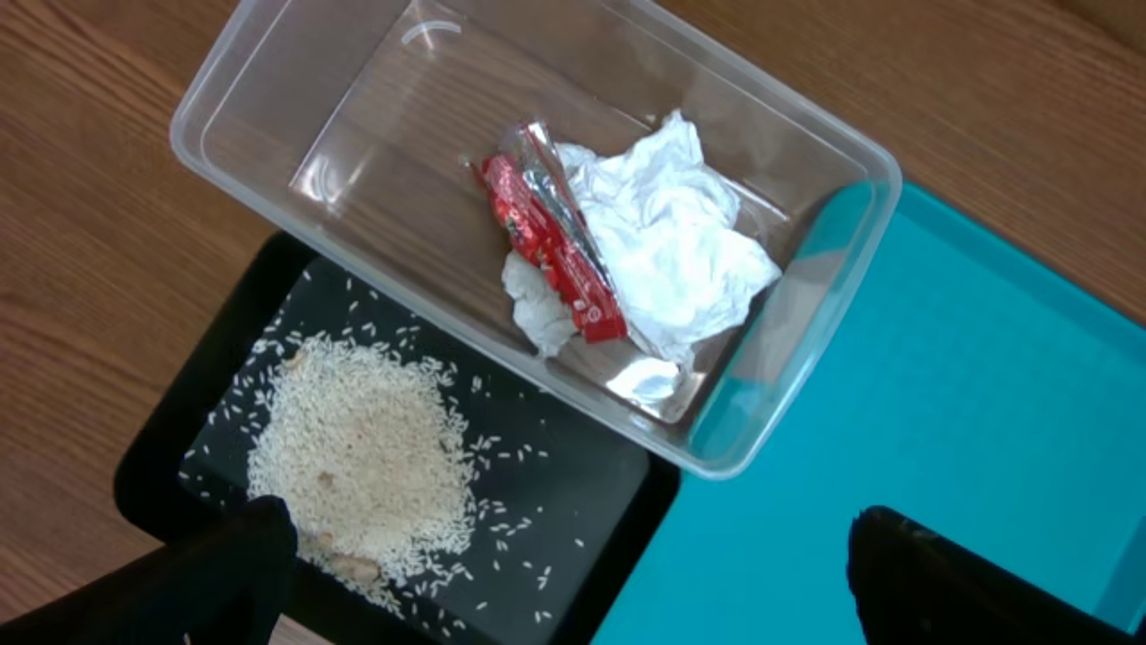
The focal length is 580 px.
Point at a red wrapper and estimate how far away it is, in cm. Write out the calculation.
Location: (520, 172)
Endpoints: (506, 142), (594, 341)
Span in the image = √((594 − 506)² + (341 − 142)²) = 218 px
Actual span ≈ 12.2 cm
Depth = focal length × actual span ÷ span in the image = 580 × 12.2 ÷ 218 = 32.5 cm
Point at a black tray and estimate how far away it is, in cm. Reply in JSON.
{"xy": [602, 486], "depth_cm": 36.3}
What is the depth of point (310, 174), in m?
0.363
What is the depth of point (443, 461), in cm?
35.6
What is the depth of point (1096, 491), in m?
0.381
